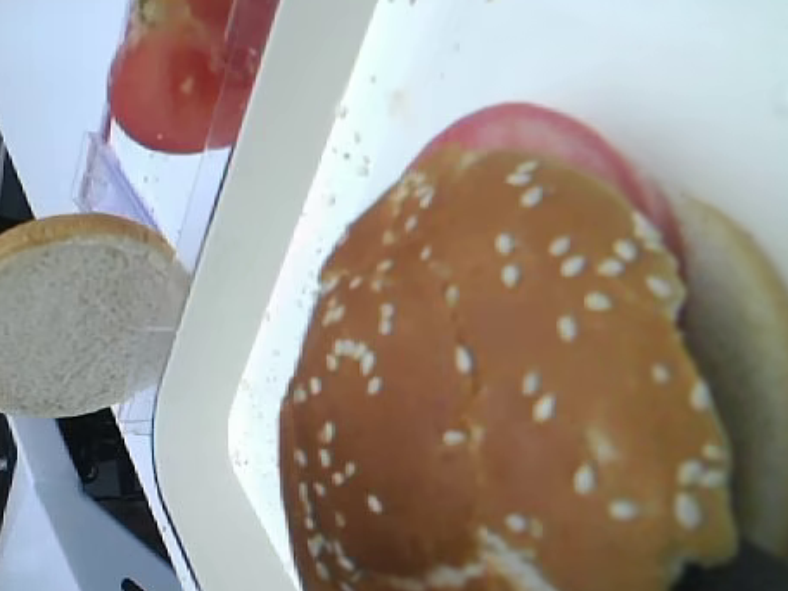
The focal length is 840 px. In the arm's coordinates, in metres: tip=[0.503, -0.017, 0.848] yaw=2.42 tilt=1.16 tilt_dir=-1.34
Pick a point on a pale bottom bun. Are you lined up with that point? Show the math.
Pale bottom bun: pixel (752, 346)
Going straight down, the gripper lands at: (620, 501)
Gap right in the picture ≈ 0.034 m
Gap up in the picture ≈ 0.025 m
Picture right, in the arm's axes = (cos(yaw), sin(yaw)) = (cos(2.42), sin(2.42)) = (-0.751, 0.661)
Picture up, in the arm's axes = (-sin(yaw), cos(yaw)) = (-0.661, -0.751)
Move = gap right × picture right + gap up × picture up = 0.034 × (-0.751, 0.661) + 0.025 × (-0.661, -0.751) = (-0.042, 0.004) m
Goal = tip + move = (0.503, -0.017) + (-0.042, 0.004) = (0.461, -0.013) m
Distance to move = √((-0.042)² + 0.004²) = 0.042 m
Lined up (within 0.02 m)? 0.042 ≥ 0.02, so no
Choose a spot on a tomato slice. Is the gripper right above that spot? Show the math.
Tomato slice: pixel (526, 127)
Going straight down, the gripper lands at: (620, 501)
Gap right in the picture ≈ 0.010 m (measured in the arm's xy plane; from this camera angle, the point appears left of the landing spot)
Gap up in the picture ≈ 0.063 m
Picture right, in the arm's axes = (cos(yaw), sin(yaw)) = (cos(2.42), sin(2.42)) = (-0.751, 0.661)
Picture up, in the arm's axes = (-sin(yaw), cos(yaw)) = (-0.661, -0.751)
Move = gap right × picture right + gap up × picture up = 0.010 × (-0.751, 0.661) + 0.063 × (-0.661, -0.751) = (-0.049, -0.041) m
Goal = tip + move = (0.503, -0.017) + (-0.049, -0.041) = (0.454, -0.058) m
Distance to move = √((-0.049)² + (-0.041)²) = 0.064 m
Lined up (within 0.02 m)? 0.064 ≥ 0.02, so no
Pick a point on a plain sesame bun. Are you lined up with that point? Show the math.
Plain sesame bun: pixel (61, 311)
Going straight down, the gripper lands at: (620, 501)
Gap right in the picture ≈ -0.171 m
Gap up in the picture ≈ 0.052 m
Picture right, in the arm's axes = (cos(yaw), sin(yaw)) = (cos(2.42), sin(2.42)) = (-0.751, 0.661)
Picture up, in the arm's axes = (-sin(yaw), cos(yaw)) = (-0.661, -0.751)
Move = gap right × picture right + gap up × picture up = -0.171 × (-0.751, 0.661) + 0.052 × (-0.661, -0.751) = (0.094, -0.152) m
Goal = tip + move = (0.503, -0.017) + (0.094, -0.152) = (0.597, -0.169) m
Distance to move = √(0.094² + (-0.152)²) = 0.179 m
Lined up (within 0.02 m)? 0.179 ≥ 0.02, so no
